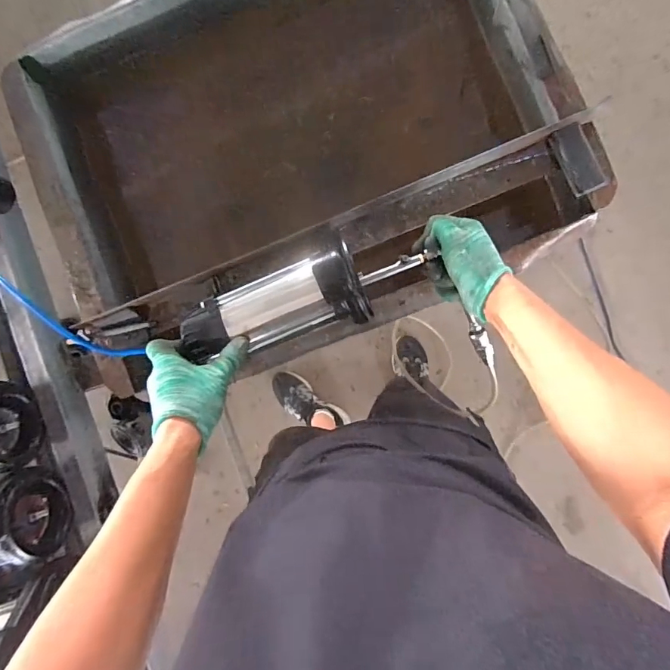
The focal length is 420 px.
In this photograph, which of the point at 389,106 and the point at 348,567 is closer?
the point at 348,567

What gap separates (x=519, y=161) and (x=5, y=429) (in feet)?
2.649

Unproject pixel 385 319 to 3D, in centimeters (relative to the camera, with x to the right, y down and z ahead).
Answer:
(7.2, -2.5, 60.6)

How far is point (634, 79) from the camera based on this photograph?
4.587ft

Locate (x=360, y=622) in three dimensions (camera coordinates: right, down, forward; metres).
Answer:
(0.014, 0.155, 0.245)

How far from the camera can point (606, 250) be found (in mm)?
1343

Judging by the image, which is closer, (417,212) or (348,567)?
(348,567)

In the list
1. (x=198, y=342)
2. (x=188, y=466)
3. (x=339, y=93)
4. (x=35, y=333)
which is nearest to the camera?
(x=188, y=466)

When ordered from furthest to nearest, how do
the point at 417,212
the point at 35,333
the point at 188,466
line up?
the point at 35,333, the point at 417,212, the point at 188,466

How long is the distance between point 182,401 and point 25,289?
0.410 metres

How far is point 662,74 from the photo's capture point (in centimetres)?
131.0

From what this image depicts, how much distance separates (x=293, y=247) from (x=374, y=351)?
88.4cm

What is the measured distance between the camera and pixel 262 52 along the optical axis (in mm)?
688

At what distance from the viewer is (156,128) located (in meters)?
0.715

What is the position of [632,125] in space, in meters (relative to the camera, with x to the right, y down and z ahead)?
(1.041, -0.739, 1.430)

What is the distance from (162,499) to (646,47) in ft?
6.160

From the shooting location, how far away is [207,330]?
0.530 m

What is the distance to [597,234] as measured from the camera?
52.53 inches

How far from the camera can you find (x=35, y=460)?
0.645m

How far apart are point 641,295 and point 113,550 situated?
61.67 inches

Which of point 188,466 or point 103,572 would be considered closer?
point 103,572

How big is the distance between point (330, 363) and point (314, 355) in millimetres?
60

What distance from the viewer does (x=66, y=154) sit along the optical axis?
668mm
